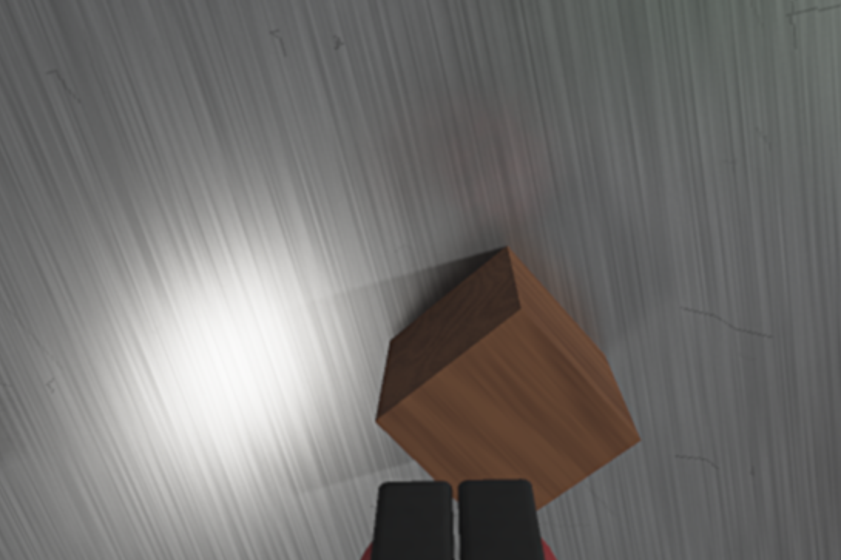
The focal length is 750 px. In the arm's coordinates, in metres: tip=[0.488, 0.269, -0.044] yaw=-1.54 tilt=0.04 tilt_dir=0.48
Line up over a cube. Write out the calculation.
Cube: pixel (503, 387)
Going straight down, the gripper lands at: (455, 360)
Error right in the image ≈ 0.009 m
Error up in the image ≈ -0.006 m
Image right, in the arm's axes = (cos(yaw), sin(yaw)) = (cos(-1.54), sin(-1.54)) = (0.031, -1.000)
Image up, in the arm's axes = (-sin(yaw), cos(yaw)) = (1.000, 0.031)
Move = error right · image right + error up · image up = 0.009 · (0.031, -1.000) + (-0.006) · (1.000, 0.031) = (-0.006, -0.009) m
Goal = tip + move = (0.488, 0.269) + (-0.006, -0.009) = (0.482, 0.260) m
Distance to move = √((-0.006)² + (-0.009)²) = 0.011 m
Lined up to begin with (within 0.02 m)? 0.011 < 0.02, so yes
